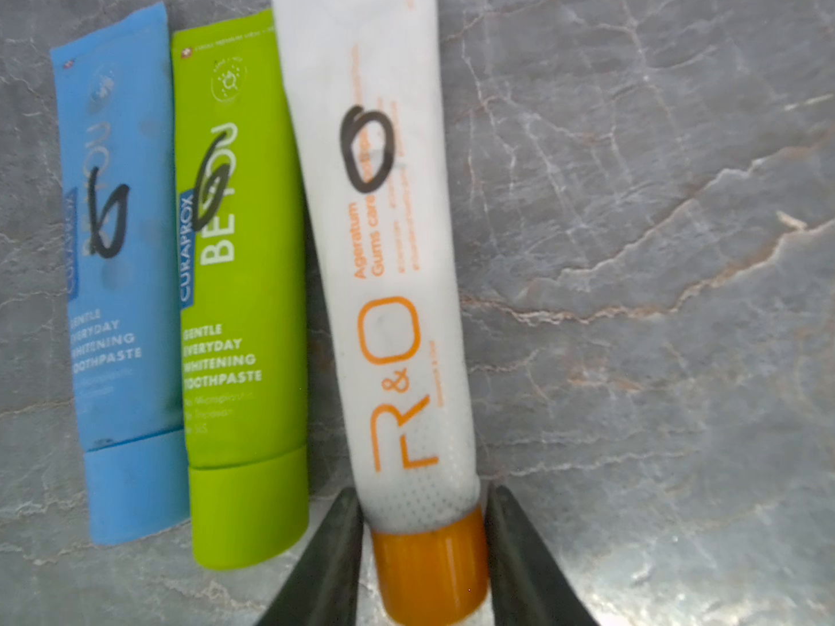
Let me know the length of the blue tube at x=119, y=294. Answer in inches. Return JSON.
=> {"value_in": 5.9}
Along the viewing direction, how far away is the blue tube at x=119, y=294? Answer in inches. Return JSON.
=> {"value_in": 4.2}
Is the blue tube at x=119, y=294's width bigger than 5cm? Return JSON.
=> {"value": false}
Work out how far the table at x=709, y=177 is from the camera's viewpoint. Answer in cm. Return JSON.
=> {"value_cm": 10.7}
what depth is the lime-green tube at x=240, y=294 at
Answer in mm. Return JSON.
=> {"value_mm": 100}
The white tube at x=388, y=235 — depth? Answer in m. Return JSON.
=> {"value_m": 0.088}
